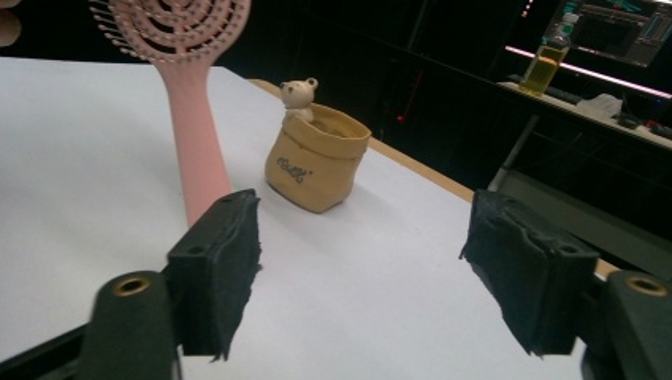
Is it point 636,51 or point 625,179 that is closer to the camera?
point 636,51

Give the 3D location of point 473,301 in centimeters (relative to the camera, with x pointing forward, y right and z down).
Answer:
(26.8, 10.8, 8.8)

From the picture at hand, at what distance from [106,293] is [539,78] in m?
1.333

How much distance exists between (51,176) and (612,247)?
73.83 inches

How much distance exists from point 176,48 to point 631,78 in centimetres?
164.1

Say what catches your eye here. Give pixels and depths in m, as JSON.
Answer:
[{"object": "pot", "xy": [317, 159], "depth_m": 0.287}]

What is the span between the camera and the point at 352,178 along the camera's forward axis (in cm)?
31.9

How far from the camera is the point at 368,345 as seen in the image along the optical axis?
8.13 inches

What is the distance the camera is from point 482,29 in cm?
142.7

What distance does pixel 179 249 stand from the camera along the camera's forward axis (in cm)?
6.7

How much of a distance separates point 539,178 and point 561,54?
669mm

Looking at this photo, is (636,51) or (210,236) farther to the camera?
(636,51)

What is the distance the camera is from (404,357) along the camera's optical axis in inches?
8.16

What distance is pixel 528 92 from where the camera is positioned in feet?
3.710

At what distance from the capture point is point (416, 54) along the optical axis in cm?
117.9

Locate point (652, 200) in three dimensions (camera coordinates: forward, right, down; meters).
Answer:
(1.363, 1.263, 0.042)

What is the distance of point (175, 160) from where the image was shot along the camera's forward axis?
323 millimetres

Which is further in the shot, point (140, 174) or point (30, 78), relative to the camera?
point (30, 78)
